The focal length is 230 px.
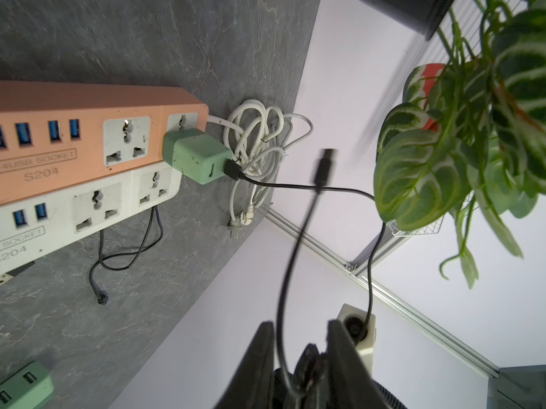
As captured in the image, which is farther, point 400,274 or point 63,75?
point 400,274

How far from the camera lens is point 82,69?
0.525 feet

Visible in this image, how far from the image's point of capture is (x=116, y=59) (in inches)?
6.80

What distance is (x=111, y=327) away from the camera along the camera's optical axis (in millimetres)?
361

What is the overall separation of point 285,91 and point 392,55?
0.665 feet

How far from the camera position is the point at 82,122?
148 millimetres

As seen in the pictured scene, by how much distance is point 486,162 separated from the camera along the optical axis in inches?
4.00

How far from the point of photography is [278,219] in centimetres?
89.4

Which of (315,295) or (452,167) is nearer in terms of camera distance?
(452,167)

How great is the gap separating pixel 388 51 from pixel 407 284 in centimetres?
65.3

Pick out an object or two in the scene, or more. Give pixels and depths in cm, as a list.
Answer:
- orange power strip (71, 142): 14.9 cm
- green charger (198, 155): 19.7 cm

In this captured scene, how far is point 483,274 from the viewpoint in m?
0.542

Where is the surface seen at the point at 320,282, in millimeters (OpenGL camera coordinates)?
(177, -262, -820)

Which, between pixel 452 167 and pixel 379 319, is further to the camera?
pixel 379 319

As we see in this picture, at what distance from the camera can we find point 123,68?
0.589 feet

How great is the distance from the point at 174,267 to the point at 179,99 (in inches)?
12.17

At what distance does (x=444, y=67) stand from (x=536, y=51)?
0.231ft

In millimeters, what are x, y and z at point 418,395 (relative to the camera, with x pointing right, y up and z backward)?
(452, -558, -678)
